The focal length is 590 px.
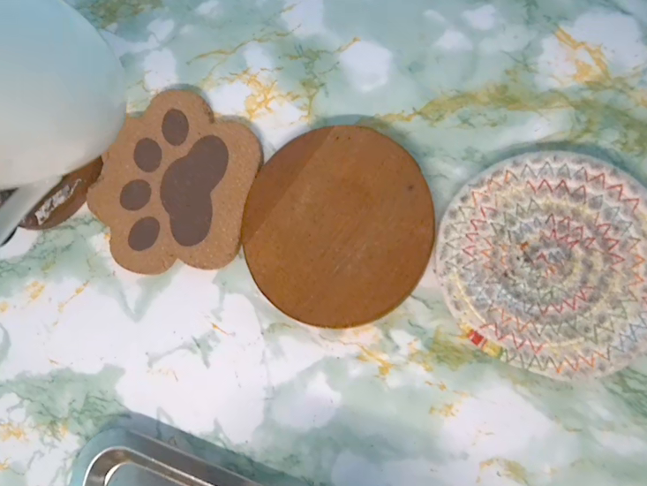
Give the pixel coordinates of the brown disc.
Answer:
(61, 197)

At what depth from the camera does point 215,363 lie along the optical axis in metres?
0.357

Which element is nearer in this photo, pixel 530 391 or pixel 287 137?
pixel 530 391

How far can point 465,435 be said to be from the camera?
328 mm

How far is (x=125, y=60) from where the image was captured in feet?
1.326

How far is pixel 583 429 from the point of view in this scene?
0.319 metres

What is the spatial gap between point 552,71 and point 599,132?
39 mm

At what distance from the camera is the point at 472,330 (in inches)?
12.96

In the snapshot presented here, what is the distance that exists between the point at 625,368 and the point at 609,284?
3.8 centimetres

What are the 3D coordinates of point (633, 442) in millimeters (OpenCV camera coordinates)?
(137, 85, 315)

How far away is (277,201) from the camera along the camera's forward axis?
0.356 m

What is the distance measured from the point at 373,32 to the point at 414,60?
0.100 feet

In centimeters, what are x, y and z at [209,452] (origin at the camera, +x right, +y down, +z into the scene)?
(-6.9, 11.6, 35.0)

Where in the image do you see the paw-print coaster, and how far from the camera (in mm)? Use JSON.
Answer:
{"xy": [176, 180], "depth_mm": 376}

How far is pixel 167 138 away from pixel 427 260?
0.587 ft

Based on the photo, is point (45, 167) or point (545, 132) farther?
point (545, 132)

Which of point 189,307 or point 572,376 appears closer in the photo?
point 572,376

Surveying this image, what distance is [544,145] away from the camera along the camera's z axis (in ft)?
1.131

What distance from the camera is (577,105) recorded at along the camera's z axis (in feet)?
1.128
